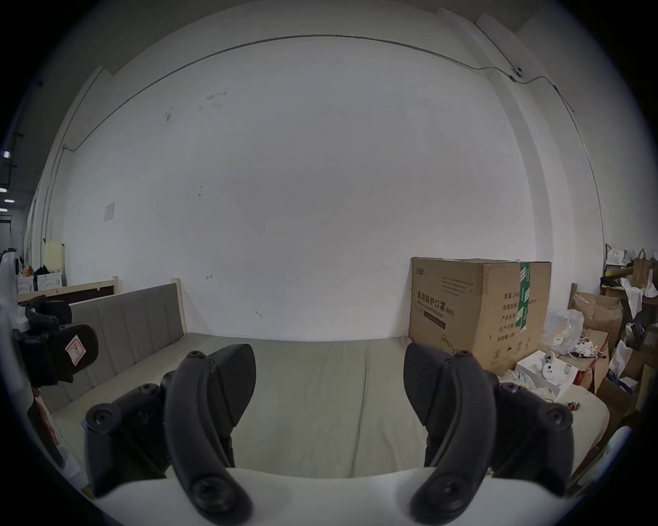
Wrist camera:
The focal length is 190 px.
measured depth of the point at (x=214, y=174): 41.3 inches
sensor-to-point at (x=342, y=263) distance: 43.1 inches
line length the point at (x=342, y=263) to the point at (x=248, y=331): 28.1 inches
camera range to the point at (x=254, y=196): 41.9 inches
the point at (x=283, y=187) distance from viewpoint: 42.0 inches
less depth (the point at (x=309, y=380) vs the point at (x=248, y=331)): the point at (x=309, y=380)
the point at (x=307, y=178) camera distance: 42.0 inches
